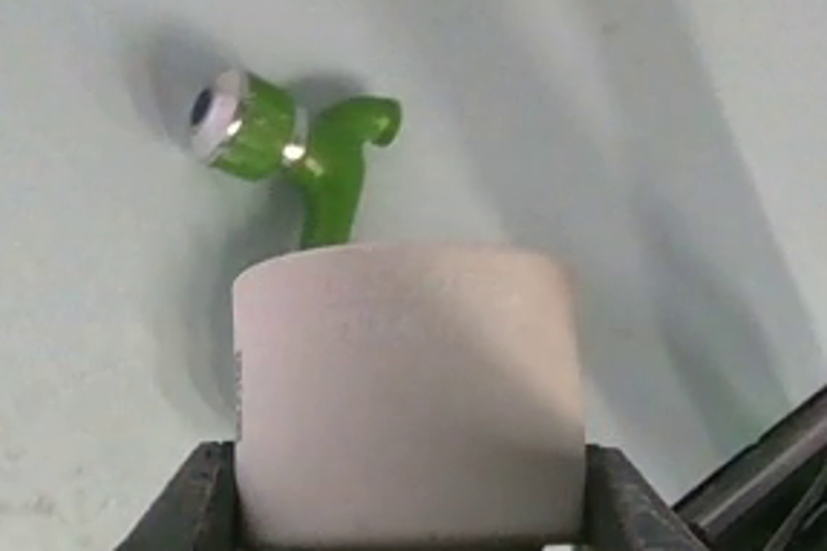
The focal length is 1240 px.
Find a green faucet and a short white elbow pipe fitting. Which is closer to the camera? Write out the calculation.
Green faucet: at (257, 137), depth ≈ 45.6 cm
Short white elbow pipe fitting: at (410, 388), depth ≈ 11.9 cm
Compare the depths: 11.9 < 45.6
Answer: short white elbow pipe fitting
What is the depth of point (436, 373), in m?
0.120
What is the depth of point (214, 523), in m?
0.117
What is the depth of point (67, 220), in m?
0.449
